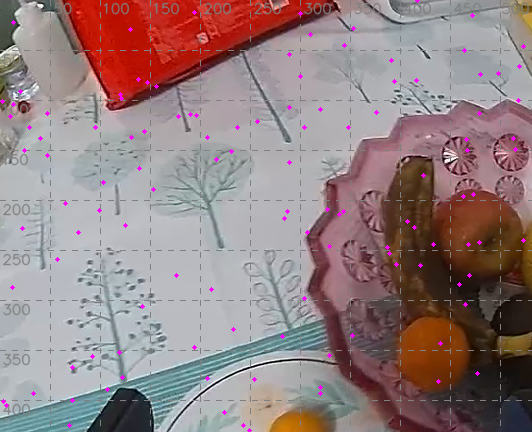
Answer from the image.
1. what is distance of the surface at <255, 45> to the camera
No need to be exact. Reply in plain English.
It's about 58 cm away.
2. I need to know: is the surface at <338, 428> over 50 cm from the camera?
no
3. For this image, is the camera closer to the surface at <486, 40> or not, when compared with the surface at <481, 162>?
no
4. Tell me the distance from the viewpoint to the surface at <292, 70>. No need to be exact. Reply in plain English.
Maybe 54 cm.
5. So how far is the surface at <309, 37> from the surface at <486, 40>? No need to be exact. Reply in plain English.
The distance is about 21 cm.
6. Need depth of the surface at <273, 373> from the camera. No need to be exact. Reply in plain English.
Close to 33 cm.
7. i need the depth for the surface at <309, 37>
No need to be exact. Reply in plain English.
The surface at <309, 37> sits about 57 cm away.
